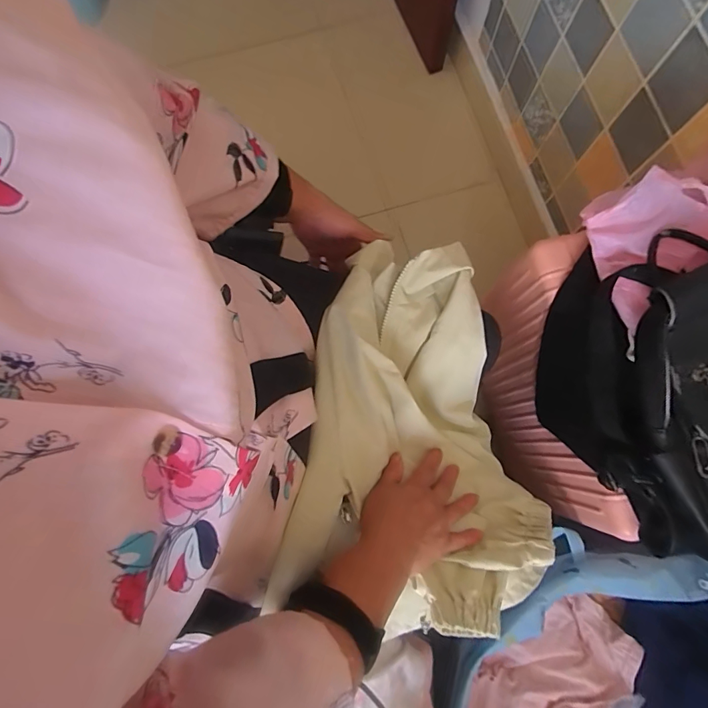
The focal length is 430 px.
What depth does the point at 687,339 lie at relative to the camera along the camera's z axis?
1.506 ft

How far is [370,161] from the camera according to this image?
4.348 feet

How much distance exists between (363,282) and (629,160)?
0.589 meters

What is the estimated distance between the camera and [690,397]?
468 millimetres

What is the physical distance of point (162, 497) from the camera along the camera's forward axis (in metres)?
0.204

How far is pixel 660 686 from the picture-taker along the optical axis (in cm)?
62.1

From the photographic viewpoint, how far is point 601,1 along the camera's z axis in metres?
0.719

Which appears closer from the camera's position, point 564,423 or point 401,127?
point 564,423

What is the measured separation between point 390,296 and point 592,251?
0.284 metres

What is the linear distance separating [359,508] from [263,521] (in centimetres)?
10.8

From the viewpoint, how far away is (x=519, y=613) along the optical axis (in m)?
0.588

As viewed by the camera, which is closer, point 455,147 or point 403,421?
point 403,421

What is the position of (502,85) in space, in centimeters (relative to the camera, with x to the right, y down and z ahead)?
(36.8, -66.3, 107.2)

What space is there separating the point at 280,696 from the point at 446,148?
130.5 cm

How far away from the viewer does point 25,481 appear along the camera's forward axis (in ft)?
0.546

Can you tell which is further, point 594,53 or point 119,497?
point 594,53

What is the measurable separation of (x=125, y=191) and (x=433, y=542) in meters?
0.375

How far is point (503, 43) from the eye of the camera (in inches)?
40.65

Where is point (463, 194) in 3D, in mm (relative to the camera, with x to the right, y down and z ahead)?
(303, -441, 1196)

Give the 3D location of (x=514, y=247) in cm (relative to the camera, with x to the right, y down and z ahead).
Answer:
(40.7, -27.0, 109.9)

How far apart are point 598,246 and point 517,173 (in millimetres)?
631

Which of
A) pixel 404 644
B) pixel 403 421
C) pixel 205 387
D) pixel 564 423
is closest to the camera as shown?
pixel 205 387

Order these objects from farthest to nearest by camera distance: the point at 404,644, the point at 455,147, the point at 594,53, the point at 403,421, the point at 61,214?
the point at 455,147
the point at 594,53
the point at 404,644
the point at 403,421
the point at 61,214
